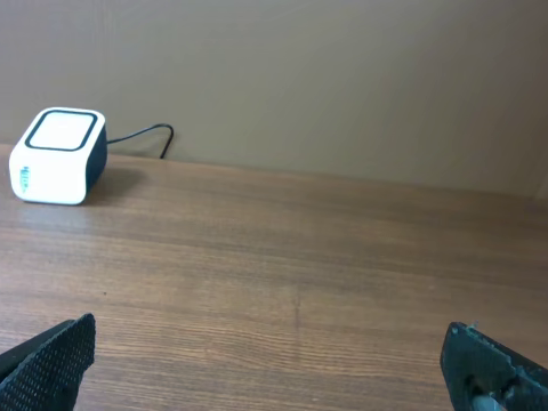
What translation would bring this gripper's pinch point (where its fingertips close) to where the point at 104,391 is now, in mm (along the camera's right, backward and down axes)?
(-116, -159, 95)

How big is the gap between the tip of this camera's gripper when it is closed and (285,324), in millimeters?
248

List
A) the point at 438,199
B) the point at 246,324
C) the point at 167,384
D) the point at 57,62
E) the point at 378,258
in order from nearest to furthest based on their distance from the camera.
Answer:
1. the point at 167,384
2. the point at 246,324
3. the point at 378,258
4. the point at 57,62
5. the point at 438,199

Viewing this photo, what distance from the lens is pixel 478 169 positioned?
64.3 centimetres

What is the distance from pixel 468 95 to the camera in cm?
58.3

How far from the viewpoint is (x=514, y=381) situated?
0.227 ft

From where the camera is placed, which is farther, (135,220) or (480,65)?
(480,65)

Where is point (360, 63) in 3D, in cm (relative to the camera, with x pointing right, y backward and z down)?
(12.9, -55.6, -21.3)

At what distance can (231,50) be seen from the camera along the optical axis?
0.542m

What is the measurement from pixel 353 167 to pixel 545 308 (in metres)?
0.332

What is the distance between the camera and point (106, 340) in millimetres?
291

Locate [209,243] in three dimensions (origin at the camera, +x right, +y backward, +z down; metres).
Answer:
(-0.074, -0.426, 0.044)

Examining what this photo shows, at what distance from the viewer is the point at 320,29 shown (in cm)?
53.2

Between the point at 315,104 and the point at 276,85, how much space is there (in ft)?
0.223

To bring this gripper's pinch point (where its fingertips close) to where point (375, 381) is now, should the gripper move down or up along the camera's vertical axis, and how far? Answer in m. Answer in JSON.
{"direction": "down", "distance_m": 0.104}

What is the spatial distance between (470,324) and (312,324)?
0.161 metres

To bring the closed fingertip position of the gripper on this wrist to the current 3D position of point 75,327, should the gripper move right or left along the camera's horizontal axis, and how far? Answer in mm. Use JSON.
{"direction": "left", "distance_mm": 46}

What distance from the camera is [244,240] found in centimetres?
44.0

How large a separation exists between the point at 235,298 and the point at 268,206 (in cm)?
19.2

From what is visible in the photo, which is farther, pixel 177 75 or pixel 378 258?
pixel 177 75

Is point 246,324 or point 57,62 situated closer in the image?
point 246,324

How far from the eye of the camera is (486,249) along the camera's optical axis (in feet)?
1.621

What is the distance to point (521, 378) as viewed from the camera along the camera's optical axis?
6.8 cm

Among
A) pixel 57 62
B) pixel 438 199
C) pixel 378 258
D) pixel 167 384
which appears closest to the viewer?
pixel 167 384

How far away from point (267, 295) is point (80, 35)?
0.461 m

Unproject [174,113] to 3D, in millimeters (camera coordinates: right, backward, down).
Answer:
(-158, -582, -146)

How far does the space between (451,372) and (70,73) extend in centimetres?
62.5
